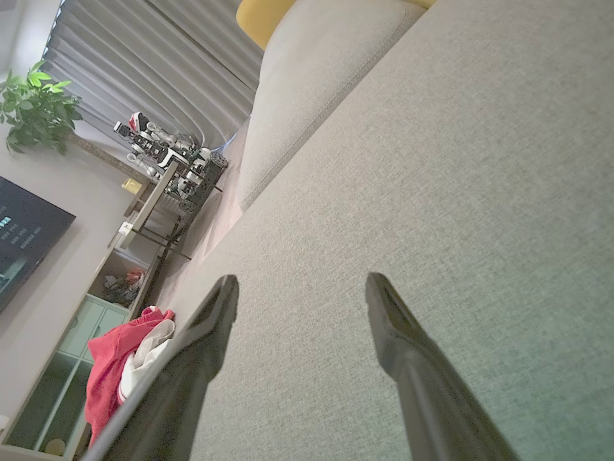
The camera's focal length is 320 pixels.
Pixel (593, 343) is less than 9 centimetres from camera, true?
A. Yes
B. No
B
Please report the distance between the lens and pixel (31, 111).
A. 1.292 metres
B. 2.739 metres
B
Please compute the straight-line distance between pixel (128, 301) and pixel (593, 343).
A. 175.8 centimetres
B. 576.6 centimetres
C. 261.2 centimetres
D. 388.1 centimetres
C
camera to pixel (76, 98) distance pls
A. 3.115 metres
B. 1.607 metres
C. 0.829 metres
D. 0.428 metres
A
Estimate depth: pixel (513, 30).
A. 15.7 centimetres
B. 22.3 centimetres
B
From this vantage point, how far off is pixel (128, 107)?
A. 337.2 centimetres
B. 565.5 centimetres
A
